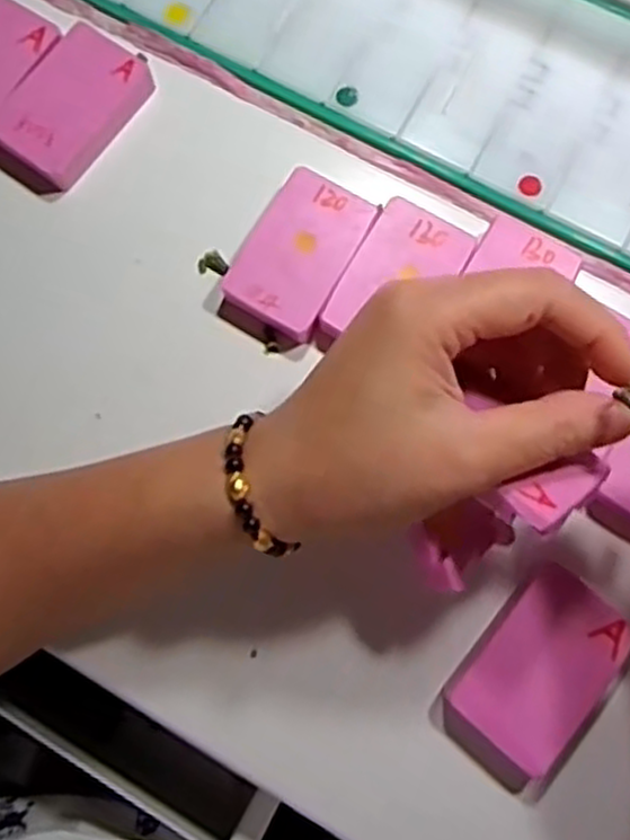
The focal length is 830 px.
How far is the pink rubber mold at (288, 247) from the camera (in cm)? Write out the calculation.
Endpoints: (332, 182), (250, 334)
Physical size ≈ 7.7 cm
Apparent size = √((332 − 250)² + (334 − 182)²) = 173 px
Distance from the camera = focal length × physical size / apparent size = 830 × 7.7 / 173 = 36.9 cm
